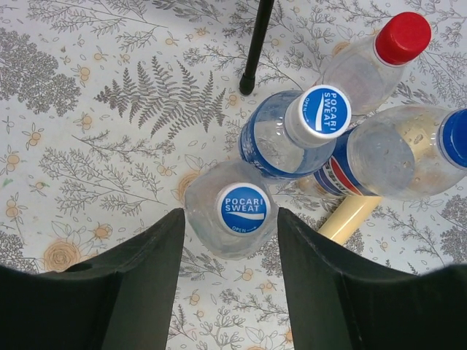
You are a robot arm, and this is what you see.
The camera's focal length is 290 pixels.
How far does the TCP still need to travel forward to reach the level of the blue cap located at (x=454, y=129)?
approx. 0.027m

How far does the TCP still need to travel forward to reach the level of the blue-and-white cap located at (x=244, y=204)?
approx. 0.006m

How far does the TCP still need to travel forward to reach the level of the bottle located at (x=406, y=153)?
approx. 0.037m

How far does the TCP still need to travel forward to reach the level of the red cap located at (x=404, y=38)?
approx. 0.116m

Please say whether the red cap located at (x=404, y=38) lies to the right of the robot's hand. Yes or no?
yes

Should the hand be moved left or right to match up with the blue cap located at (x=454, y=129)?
right

